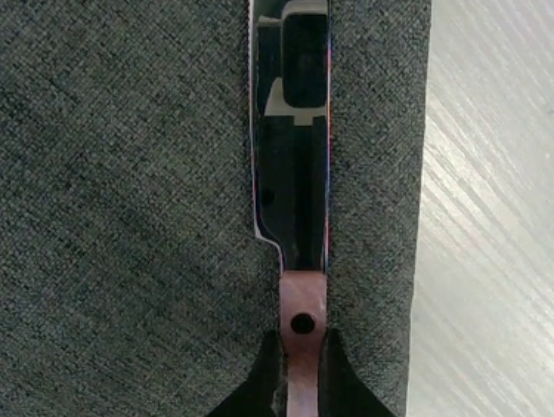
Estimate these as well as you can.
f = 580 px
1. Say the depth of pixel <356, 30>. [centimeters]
It's about 13.4 cm away.
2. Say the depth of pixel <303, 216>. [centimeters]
It's about 13.5 cm away.
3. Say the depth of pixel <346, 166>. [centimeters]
It's about 14.1 cm away.
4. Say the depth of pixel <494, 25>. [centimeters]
It's about 14.2 cm away.
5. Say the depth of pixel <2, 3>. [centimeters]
It's about 12.1 cm away.
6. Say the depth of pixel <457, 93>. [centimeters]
It's about 14.4 cm away.
